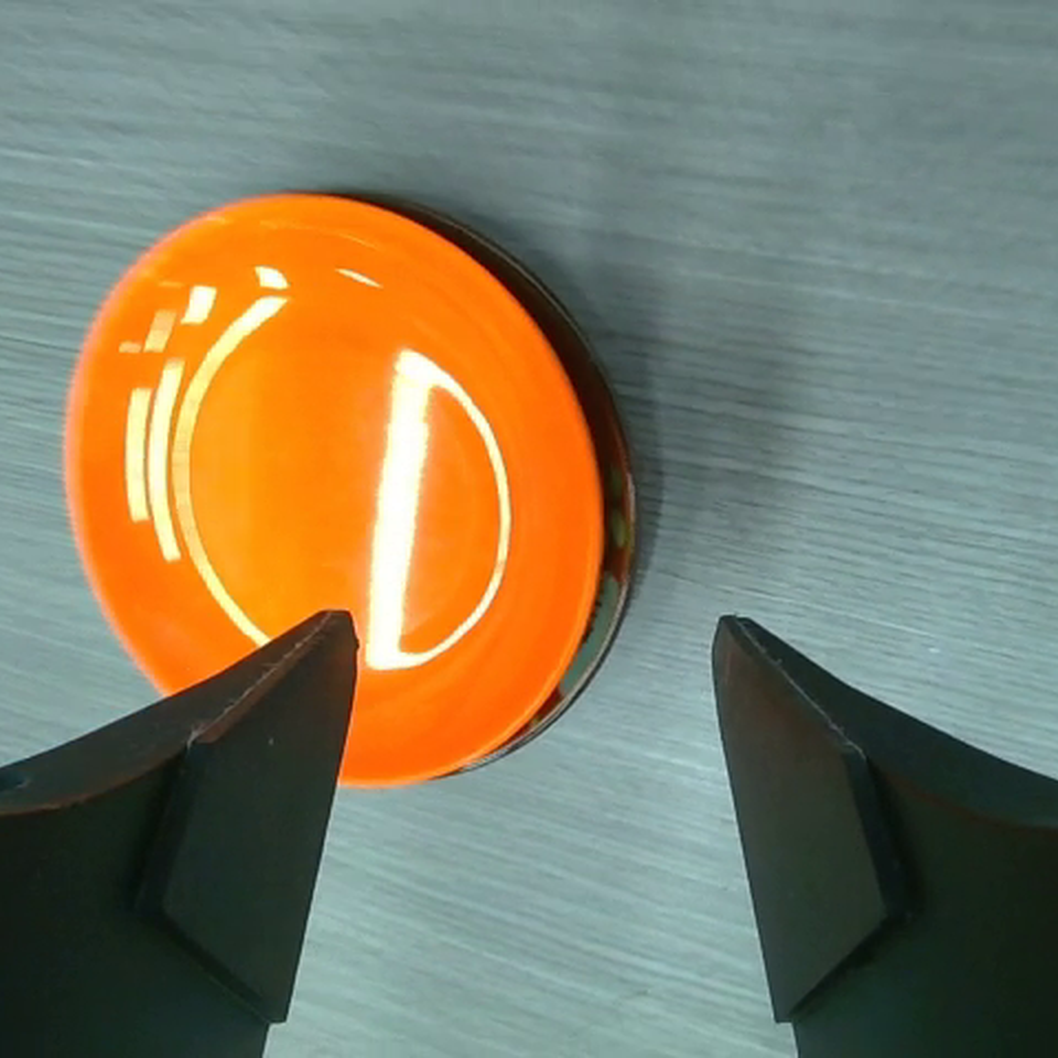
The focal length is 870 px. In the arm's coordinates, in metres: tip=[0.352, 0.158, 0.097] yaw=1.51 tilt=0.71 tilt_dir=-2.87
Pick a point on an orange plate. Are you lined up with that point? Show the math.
Orange plate: pixel (325, 417)
Going straight down, the gripper lands at: (593, 563)
Offset right in the image: about -0.075 m
Offset up in the image: about 0.030 m
Image right, in the arm's axes = (cos(yaw), sin(yaw)) = (cos(1.51), sin(1.51)) = (0.061, 0.998)
Image up, in the arm's axes = (-sin(yaw), cos(yaw)) = (-0.998, 0.061)
Move = offset right * image right + offset up * image up = -0.075 * (0.061, 0.998) + 0.030 * (-0.998, 0.061) = (-0.035, -0.073) m
Target = tip + move = (0.352, 0.158) + (-0.035, -0.073) = (0.317, 0.085) m
Length of the move = sqrt((-0.035)^2 + (-0.073)^2) = 0.081 m
Lined up (within 0.02 m)? 0.081 >= 0.02, so no
